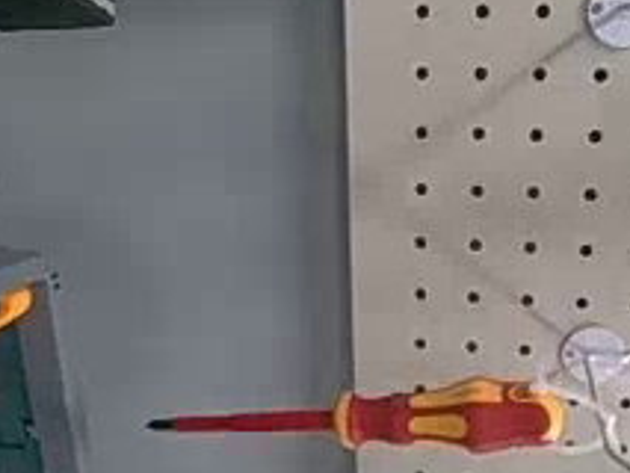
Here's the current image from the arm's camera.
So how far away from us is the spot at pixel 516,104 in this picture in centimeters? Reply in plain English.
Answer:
The spot at pixel 516,104 sits about 30.8 centimetres away.
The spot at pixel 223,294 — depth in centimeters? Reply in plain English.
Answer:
Roughly 42.2 centimetres from the viewpoint.
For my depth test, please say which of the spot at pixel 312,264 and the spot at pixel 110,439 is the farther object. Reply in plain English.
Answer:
The spot at pixel 110,439 is further away.
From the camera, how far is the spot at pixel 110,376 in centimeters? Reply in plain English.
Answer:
I'd estimate 46.4 centimetres.
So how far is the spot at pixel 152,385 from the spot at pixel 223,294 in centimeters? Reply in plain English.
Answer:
Roughly 9.1 centimetres.
